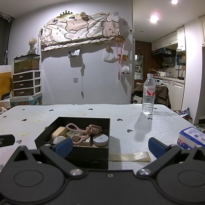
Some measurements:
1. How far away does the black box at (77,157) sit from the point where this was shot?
26 centimetres
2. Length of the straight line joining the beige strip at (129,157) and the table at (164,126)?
27 centimetres
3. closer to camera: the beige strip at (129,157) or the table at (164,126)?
the beige strip
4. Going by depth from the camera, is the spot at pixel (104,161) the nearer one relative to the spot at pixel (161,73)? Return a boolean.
true
